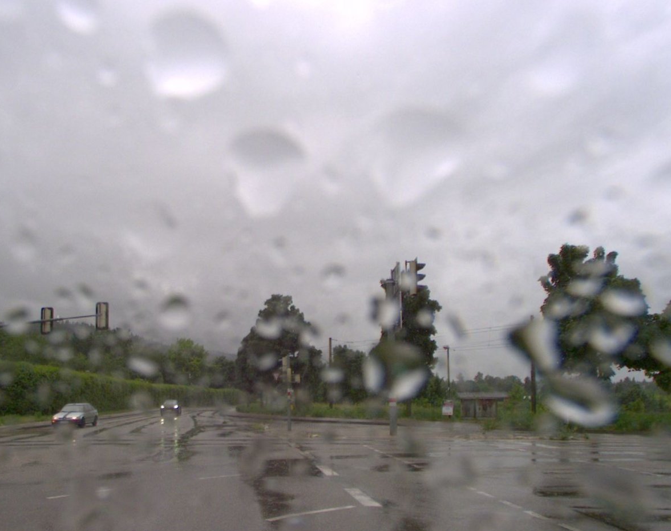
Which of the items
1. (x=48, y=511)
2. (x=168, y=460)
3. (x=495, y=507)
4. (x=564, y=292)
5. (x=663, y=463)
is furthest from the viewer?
(x=564, y=292)

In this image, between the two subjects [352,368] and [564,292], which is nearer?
[564,292]

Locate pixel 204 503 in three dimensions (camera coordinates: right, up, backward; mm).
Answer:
(-1805, -3224, -7105)

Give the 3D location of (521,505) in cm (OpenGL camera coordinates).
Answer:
(248, -323, -778)

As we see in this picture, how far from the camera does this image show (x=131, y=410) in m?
61.9

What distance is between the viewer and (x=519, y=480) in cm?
1008

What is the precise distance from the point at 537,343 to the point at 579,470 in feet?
69.6

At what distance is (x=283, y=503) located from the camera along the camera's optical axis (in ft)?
24.3

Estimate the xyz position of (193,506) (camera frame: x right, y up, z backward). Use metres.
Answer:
(-1.94, -3.22, -6.99)

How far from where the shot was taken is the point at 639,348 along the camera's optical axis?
3021 cm

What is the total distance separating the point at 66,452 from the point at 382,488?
31.9ft

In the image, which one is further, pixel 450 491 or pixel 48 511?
pixel 450 491

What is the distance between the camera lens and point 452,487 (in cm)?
903

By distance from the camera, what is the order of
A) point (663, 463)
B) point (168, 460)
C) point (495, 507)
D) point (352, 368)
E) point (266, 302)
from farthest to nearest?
point (352, 368)
point (266, 302)
point (663, 463)
point (168, 460)
point (495, 507)

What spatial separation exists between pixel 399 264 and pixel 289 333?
67.3ft

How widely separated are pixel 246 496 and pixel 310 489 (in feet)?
3.90

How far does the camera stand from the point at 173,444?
651 inches

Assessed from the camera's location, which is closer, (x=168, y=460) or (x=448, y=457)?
(x=168, y=460)

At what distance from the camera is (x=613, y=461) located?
13.4 meters

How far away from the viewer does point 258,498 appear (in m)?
7.60

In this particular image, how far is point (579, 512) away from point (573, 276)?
2828 centimetres

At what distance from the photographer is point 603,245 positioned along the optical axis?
109 feet

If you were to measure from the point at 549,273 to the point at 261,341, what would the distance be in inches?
780
